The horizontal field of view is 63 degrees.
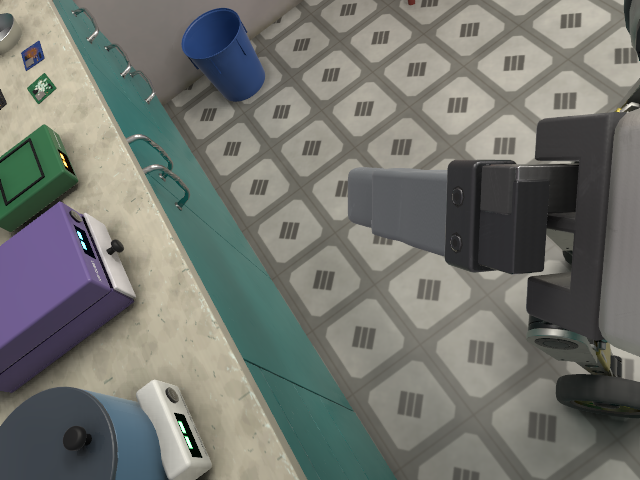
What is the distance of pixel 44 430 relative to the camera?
52.3 cm

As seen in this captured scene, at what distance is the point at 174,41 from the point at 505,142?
4.298 feet

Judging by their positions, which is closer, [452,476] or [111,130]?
[111,130]

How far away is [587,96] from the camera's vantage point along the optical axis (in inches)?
63.67

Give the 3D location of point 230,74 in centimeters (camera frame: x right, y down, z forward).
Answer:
(-33.3, -61.6, 194.5)

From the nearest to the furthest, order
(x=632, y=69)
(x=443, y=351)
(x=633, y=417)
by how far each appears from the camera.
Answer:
(x=633, y=417) → (x=443, y=351) → (x=632, y=69)

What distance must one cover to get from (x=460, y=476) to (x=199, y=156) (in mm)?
1433

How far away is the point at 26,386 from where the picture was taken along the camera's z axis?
0.717 meters

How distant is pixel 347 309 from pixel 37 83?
3.261 ft

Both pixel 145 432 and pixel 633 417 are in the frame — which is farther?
pixel 633 417

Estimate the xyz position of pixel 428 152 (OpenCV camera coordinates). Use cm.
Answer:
(35.6, -28.7, 171.7)

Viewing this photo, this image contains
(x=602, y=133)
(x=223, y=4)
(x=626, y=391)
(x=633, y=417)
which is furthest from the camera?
(x=223, y=4)

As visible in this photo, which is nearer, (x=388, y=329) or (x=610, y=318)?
(x=610, y=318)

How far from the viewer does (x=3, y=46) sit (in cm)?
107.2

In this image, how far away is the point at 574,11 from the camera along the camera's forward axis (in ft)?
5.774

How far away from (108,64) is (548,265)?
1357mm

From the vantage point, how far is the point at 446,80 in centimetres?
181.2

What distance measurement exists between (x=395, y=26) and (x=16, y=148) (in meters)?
1.523

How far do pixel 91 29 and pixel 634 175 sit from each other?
1.853 metres

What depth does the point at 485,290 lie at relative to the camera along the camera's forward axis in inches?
58.01

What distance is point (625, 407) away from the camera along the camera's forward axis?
3.861 ft

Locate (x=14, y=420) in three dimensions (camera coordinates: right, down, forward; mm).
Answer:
(-315, 186, 539)

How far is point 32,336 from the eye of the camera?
2.142ft
